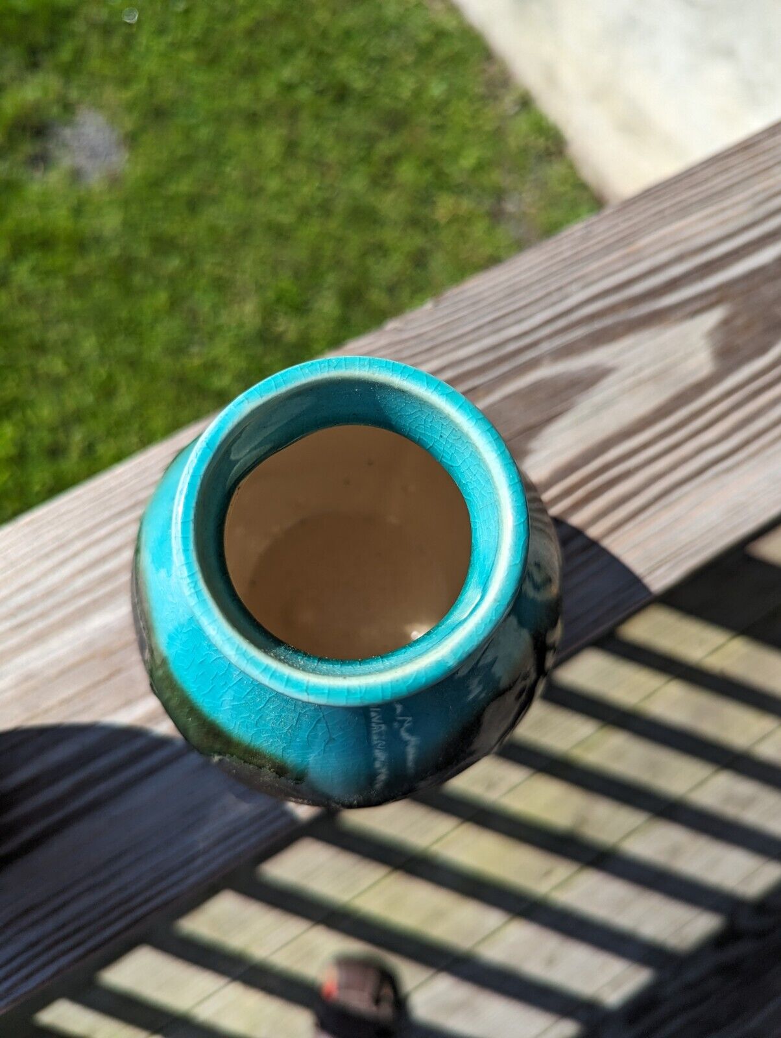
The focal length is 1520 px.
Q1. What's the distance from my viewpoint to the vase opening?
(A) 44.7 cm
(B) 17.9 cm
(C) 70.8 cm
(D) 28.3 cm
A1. A

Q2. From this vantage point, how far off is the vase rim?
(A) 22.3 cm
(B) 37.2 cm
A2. B

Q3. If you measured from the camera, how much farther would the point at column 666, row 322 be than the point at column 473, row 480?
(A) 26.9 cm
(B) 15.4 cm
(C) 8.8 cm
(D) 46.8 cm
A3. B

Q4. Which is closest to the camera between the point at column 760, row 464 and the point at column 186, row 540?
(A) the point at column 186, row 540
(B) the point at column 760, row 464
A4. A

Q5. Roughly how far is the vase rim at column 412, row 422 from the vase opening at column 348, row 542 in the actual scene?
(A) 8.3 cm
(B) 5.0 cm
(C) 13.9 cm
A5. A

